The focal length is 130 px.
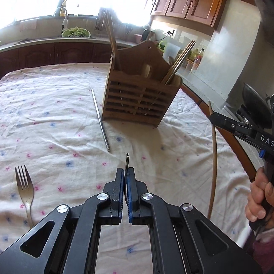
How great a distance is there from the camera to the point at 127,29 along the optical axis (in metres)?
1.175

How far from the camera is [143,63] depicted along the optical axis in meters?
0.253

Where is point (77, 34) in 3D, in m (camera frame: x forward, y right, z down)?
(0.908, -0.564, -1.053)

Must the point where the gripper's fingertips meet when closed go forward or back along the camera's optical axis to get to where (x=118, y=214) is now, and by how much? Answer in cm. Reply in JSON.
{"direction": "back", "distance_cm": 6.2}

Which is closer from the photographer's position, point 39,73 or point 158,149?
point 158,149

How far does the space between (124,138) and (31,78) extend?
0.391 metres

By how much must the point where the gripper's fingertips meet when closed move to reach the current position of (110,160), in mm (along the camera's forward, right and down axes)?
(89, -31, 4)

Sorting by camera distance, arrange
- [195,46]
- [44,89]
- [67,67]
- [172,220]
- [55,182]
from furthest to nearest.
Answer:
[195,46]
[67,67]
[44,89]
[55,182]
[172,220]

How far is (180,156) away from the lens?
0.939ft

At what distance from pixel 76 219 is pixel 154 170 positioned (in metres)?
0.191

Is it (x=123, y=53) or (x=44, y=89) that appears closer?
(x=123, y=53)

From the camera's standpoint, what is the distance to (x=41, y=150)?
179mm

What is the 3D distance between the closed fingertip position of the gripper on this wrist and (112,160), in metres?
0.095

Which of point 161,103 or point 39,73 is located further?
point 39,73

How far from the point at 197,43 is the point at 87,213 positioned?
4.963 feet

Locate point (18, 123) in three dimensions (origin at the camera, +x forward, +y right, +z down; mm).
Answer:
(188, -245, -29)

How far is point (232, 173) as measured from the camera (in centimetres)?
31.4

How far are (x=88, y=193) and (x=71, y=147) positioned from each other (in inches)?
3.51

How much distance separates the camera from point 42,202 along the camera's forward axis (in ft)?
0.421

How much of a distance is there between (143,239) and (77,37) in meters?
1.390

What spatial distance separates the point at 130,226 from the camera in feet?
0.509

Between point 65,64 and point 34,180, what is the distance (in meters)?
0.444

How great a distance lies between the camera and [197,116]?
458mm

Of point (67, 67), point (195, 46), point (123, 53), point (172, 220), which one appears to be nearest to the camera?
point (172, 220)

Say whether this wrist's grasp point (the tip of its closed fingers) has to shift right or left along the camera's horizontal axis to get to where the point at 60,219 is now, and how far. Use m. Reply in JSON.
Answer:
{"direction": "left", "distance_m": 0.027}

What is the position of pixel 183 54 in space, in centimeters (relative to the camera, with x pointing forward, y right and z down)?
(24.5, 11.3, -18.9)

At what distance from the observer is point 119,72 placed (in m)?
0.208
